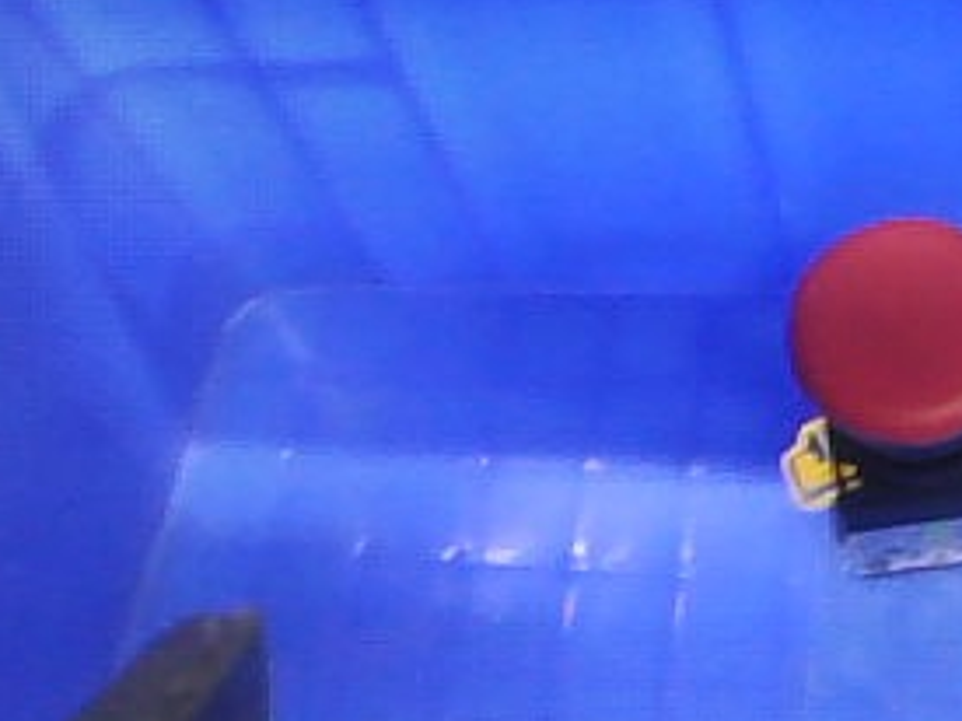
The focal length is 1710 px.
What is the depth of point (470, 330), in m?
0.362
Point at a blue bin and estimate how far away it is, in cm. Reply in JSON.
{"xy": [162, 141], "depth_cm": 33.5}
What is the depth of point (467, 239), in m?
0.351
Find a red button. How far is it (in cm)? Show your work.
Pixel: (907, 323)
Edge pixels: (913, 218), (913, 446)
Apparent size = 446 − 218 = 228 px
Real size ≈ 3.7 cm
Depth = focal length × real size ÷ apparent size = 1710 × 3.7 ÷ 228 = 27.8 cm
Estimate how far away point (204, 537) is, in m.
0.347
